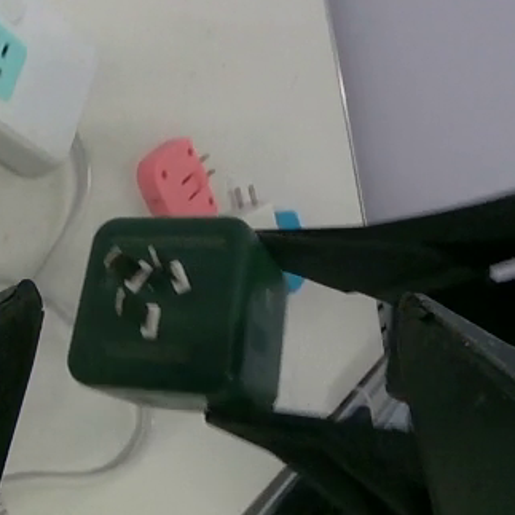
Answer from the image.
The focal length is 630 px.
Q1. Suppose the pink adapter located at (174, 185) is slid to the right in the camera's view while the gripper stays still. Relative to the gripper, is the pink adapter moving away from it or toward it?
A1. toward it

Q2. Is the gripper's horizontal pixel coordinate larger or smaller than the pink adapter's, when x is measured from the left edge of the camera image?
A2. larger

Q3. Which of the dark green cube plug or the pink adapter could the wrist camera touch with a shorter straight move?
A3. the dark green cube plug

